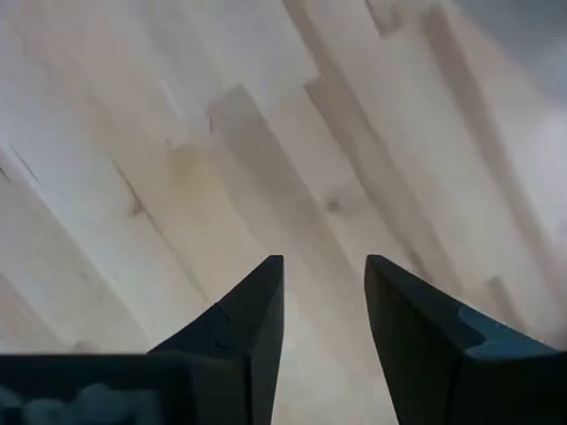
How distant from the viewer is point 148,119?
22.3cm

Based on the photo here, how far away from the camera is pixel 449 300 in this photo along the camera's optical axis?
77mm

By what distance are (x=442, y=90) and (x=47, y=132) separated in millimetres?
237

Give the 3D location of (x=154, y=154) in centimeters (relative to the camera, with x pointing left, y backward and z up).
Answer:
(7.5, -22.7, 3.4)

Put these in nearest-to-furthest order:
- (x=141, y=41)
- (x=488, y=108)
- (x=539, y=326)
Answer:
1. (x=141, y=41)
2. (x=488, y=108)
3. (x=539, y=326)

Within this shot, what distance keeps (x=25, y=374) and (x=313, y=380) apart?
259 millimetres

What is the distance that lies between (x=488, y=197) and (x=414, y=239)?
2.37 inches

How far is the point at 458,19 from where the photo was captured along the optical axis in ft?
0.77

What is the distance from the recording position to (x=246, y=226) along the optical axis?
242mm

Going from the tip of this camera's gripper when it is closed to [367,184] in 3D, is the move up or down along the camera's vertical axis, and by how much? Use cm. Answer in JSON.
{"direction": "up", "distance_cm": 3.7}

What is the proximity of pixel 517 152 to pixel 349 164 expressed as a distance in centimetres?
12.1

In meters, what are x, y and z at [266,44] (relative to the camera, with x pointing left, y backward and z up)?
(0.010, -0.224, 0.098)

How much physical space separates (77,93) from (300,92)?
4.95 inches

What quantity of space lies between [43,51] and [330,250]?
200 millimetres

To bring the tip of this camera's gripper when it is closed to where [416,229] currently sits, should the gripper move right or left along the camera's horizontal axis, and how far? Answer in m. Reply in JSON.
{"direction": "right", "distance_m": 0.076}

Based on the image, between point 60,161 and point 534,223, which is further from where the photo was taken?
point 534,223

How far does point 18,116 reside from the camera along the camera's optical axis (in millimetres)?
214

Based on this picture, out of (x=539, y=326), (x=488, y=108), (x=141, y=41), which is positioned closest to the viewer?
(x=141, y=41)

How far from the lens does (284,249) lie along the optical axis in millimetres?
248

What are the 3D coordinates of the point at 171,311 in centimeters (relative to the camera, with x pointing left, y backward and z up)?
(7.0, -24.6, -6.2)

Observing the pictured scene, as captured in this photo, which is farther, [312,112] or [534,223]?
[534,223]

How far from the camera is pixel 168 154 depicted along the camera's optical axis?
0.749 ft

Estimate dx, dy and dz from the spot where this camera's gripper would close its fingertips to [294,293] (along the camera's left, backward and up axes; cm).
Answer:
(0.7, -14.6, -3.5)

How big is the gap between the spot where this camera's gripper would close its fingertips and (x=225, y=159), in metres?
0.14

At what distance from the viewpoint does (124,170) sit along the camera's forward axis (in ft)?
0.74

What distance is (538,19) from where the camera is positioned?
242 millimetres
